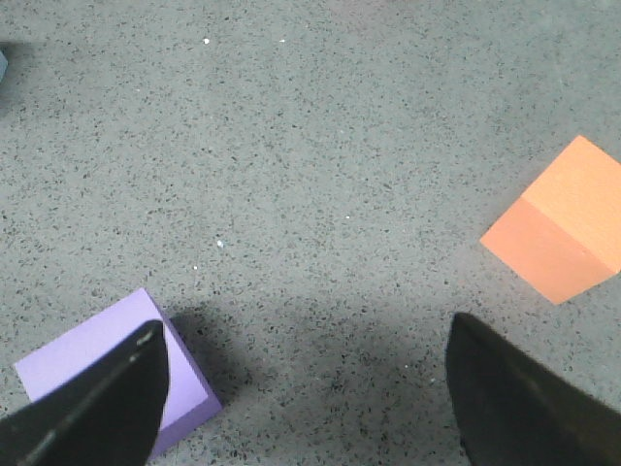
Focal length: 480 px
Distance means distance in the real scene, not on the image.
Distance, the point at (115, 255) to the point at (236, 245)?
0.072 m
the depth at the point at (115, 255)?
0.291 m
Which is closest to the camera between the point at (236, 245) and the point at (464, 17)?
the point at (236, 245)
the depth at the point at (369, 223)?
0.312 m
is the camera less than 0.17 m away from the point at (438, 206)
no
